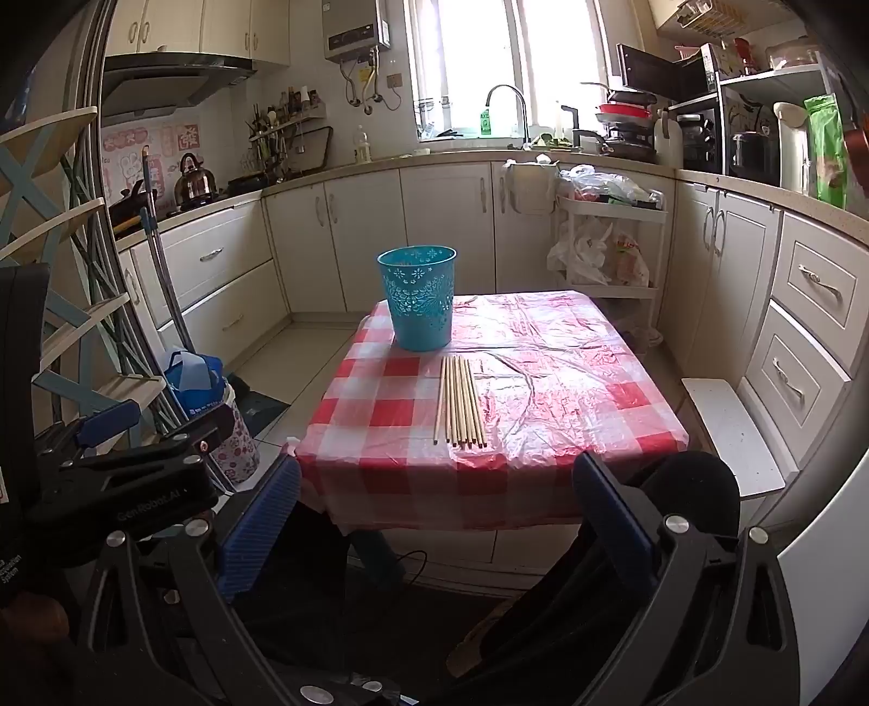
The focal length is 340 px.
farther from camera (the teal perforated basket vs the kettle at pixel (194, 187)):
the kettle
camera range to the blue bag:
75 centimeters
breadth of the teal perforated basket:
11 centimeters
